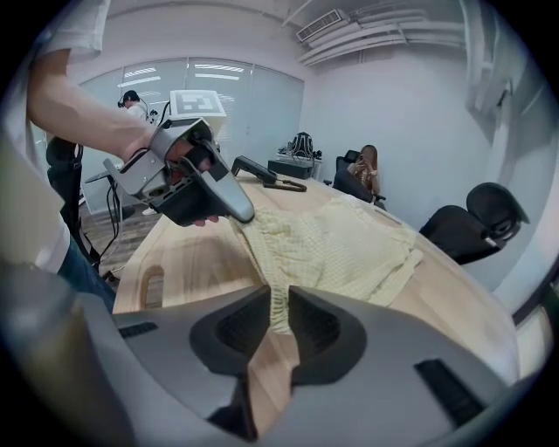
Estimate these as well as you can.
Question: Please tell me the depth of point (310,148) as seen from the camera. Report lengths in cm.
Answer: roughly 191 cm

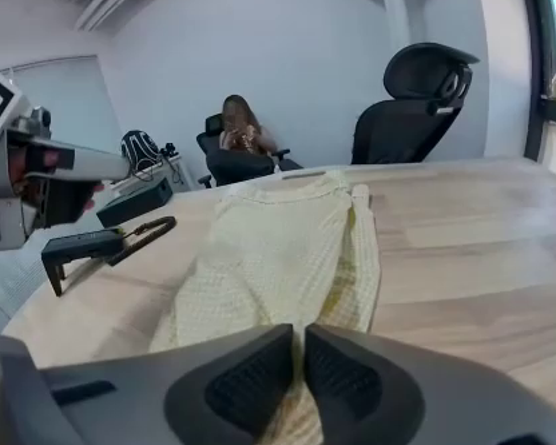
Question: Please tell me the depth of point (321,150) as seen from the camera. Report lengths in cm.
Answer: roughly 172 cm

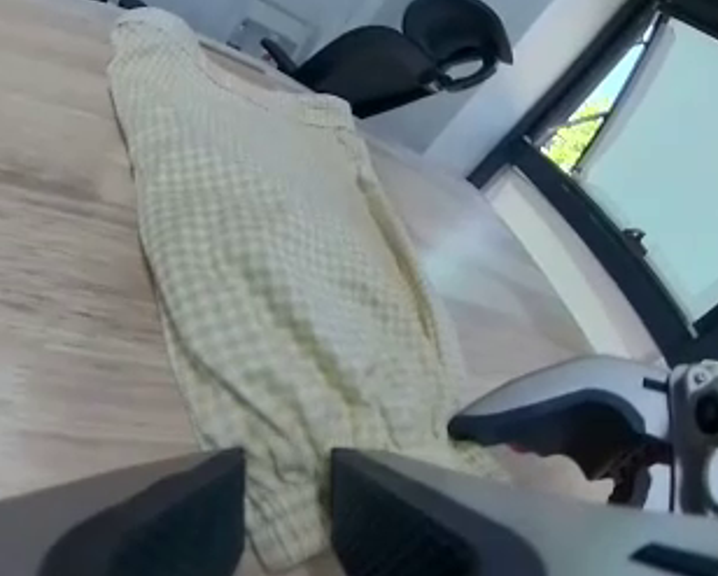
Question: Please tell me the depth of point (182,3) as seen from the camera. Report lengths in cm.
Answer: roughly 116 cm

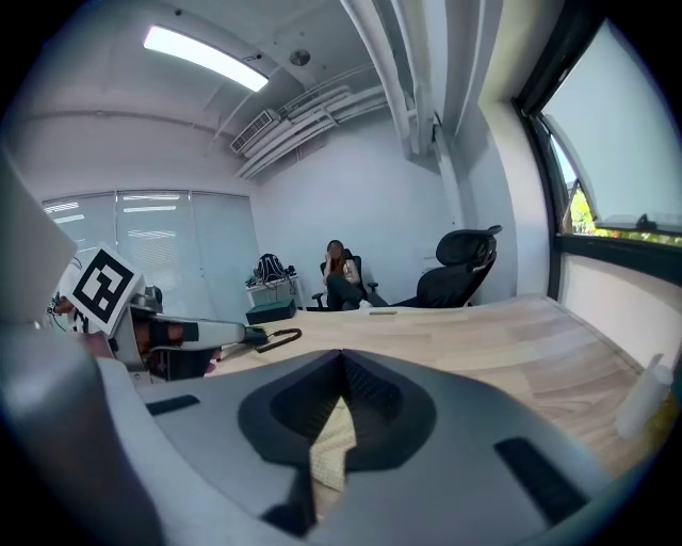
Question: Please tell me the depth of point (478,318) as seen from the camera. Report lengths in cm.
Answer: roughly 41 cm

